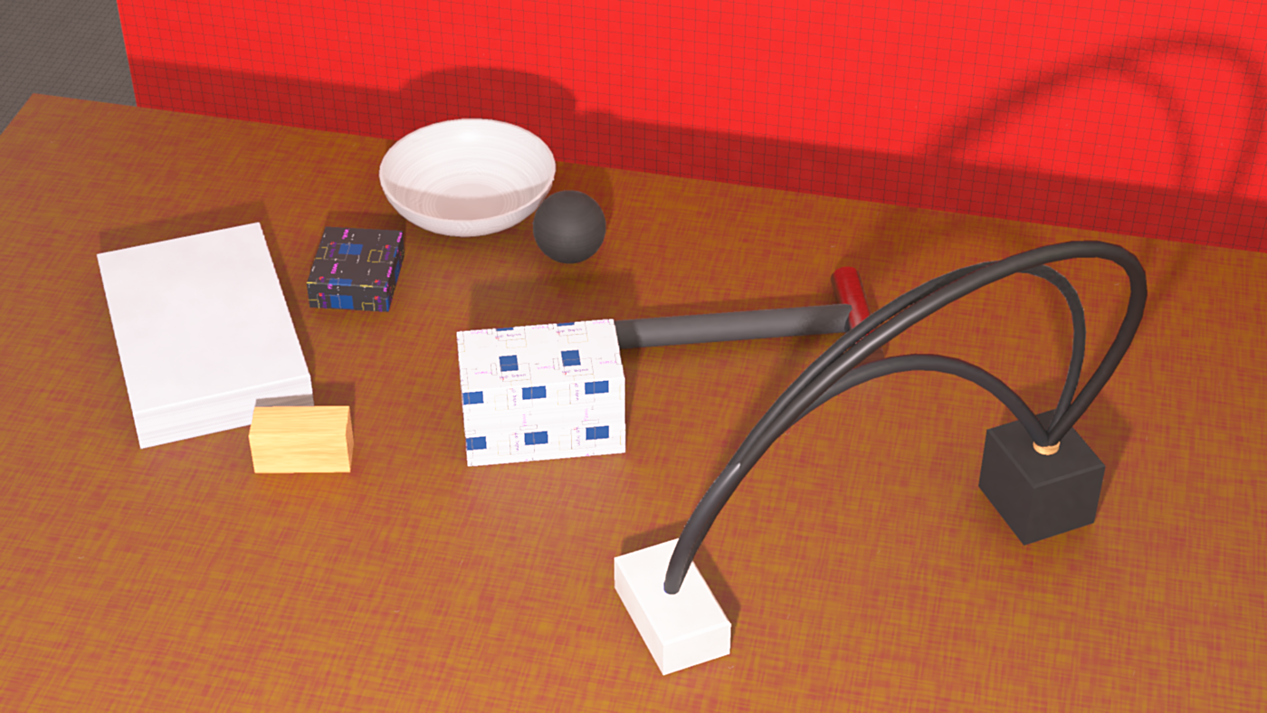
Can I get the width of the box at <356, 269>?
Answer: Approximately 0.08 meters.
